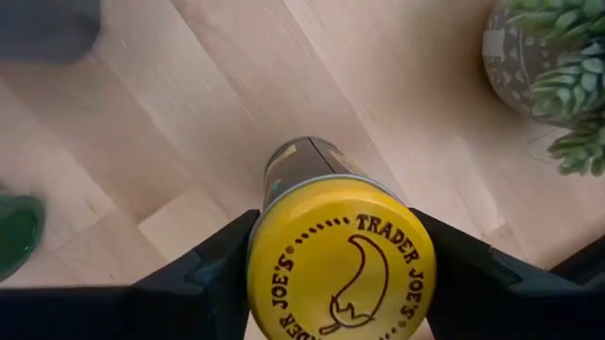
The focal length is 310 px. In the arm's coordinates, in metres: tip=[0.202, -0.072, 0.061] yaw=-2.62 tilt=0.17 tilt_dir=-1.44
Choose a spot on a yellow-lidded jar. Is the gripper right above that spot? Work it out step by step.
Yellow-lidded jar: at (338, 257)
Going straight down, the gripper lands at: (329, 222)
Offset right in the image ≈ -0.004 m
Offset up in the image ≈ 0.006 m (measured in the arm's xy plane; from this camera angle, the point appears below the landing spot)
Image right, in the arm's axes = (cos(yaw), sin(yaw)) = (cos(-2.62), sin(-2.62)) = (-0.867, -0.498)
Image up, in the arm's axes = (-sin(yaw), cos(yaw)) = (0.498, -0.867)
Move = offset right · image right + offset up · image up = -0.004 · (-0.867, -0.498) + 0.006 · (0.498, -0.867) = (0.006, -0.003) m
Target = tip + move = (0.202, -0.072) + (0.006, -0.003) = (0.208, -0.075) m
Length of the move = √(0.006² + (-0.003)²) = 0.007 m
Lined up (within 0.02 m)? 0.007 < 0.02, so yes
